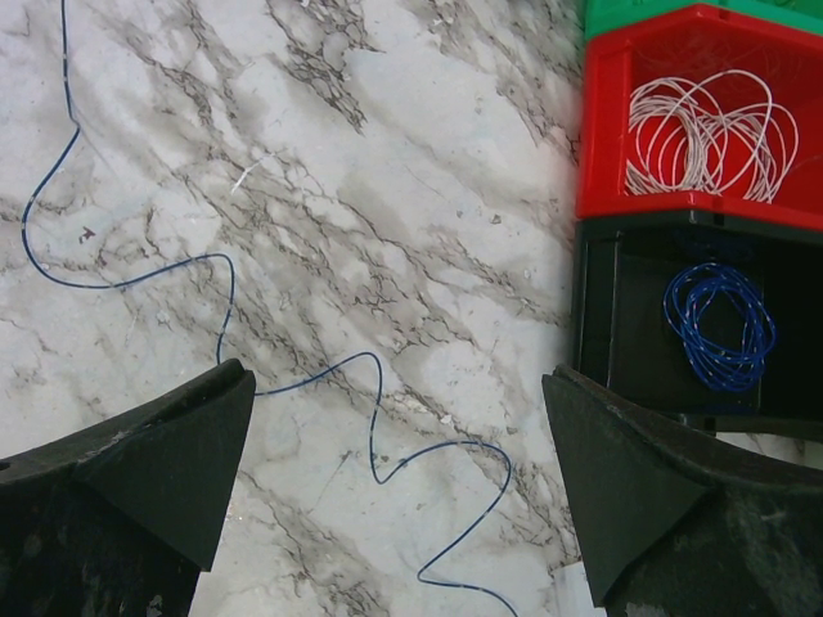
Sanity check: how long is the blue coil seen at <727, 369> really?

3.8 inches

